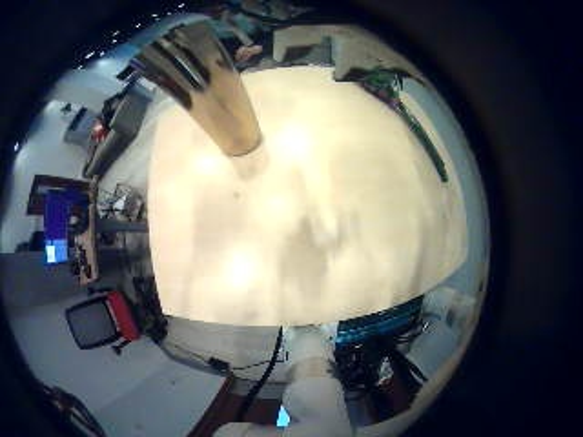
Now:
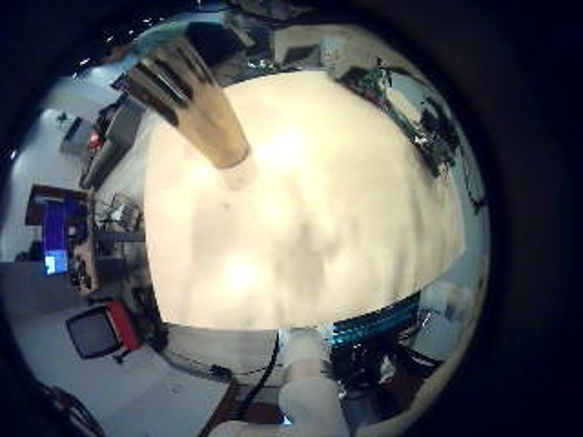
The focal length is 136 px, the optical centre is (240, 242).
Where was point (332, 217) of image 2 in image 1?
[342, 213]
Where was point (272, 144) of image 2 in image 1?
[284, 136]
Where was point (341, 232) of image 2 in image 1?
[351, 228]
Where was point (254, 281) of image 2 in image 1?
[259, 274]
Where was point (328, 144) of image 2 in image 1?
[341, 140]
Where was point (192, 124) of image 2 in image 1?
[206, 109]
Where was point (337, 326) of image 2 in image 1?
[339, 326]
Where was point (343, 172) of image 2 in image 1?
[354, 168]
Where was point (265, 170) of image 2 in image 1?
[276, 161]
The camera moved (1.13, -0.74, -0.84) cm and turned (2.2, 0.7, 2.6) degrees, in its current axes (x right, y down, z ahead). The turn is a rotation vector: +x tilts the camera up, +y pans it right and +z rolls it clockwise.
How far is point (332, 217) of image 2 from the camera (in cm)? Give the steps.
Same point in image 1: (342, 213)
Lens distortion: too large to triangulate
Depth by eye ≈ 23.3 cm
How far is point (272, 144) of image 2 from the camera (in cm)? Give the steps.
Same point in image 1: (284, 136)
Lens distortion: too large to triangulate
Depth by eye ≈ 26.9 cm
